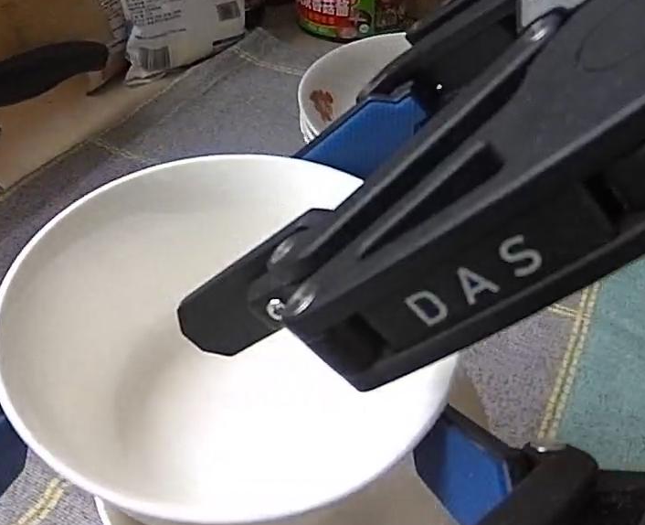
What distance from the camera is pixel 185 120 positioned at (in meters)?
0.45

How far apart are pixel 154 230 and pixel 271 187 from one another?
3.5 centimetres

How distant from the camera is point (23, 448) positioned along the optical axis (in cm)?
12.7

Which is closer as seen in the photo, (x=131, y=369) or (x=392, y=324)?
(x=392, y=324)

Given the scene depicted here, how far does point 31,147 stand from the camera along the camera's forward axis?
42.3 centimetres

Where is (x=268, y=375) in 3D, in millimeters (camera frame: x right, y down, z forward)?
(-14, 30, 179)

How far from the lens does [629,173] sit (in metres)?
0.07

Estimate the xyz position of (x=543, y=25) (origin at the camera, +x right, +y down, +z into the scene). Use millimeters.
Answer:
(39, -40, 107)

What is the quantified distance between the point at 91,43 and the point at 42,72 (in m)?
0.05

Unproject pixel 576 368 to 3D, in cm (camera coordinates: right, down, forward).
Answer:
(11.7, 4.8, 29.5)

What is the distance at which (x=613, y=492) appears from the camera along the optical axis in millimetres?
100

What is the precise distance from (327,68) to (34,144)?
0.662ft

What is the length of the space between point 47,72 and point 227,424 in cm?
29.0

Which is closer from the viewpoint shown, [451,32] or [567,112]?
[567,112]

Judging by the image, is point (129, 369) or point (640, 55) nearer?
point (640, 55)

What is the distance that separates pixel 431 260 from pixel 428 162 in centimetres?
2.9

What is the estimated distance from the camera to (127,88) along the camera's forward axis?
0.49 meters

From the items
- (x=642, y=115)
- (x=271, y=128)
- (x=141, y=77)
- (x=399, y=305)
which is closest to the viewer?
(x=642, y=115)

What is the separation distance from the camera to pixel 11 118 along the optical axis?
45.4cm

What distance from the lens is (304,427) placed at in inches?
6.44

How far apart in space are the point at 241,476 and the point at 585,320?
220mm

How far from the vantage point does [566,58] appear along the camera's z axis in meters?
0.09

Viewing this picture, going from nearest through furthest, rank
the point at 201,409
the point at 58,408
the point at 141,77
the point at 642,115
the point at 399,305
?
the point at 642,115 → the point at 399,305 → the point at 58,408 → the point at 201,409 → the point at 141,77
